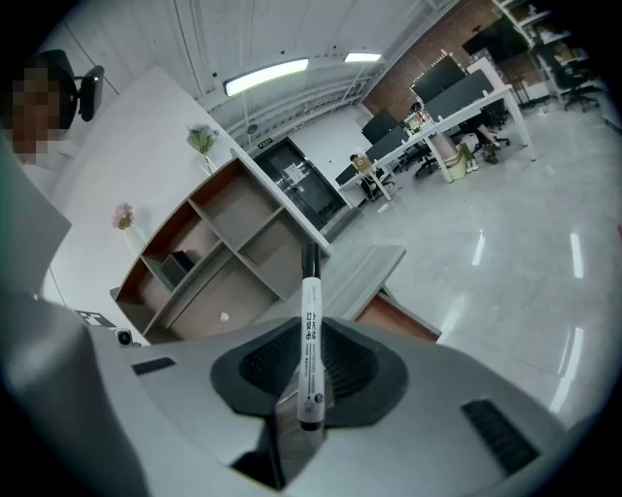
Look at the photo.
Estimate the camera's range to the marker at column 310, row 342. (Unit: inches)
Looks like 3.9in.
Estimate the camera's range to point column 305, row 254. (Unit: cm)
Its depth is about 12.9cm.
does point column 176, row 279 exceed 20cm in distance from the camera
yes
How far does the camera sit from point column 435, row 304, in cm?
Point column 435, row 304 sits about 66.5cm away.
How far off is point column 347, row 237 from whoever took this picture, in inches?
Somewhere near 98.9in.
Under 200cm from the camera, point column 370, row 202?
no
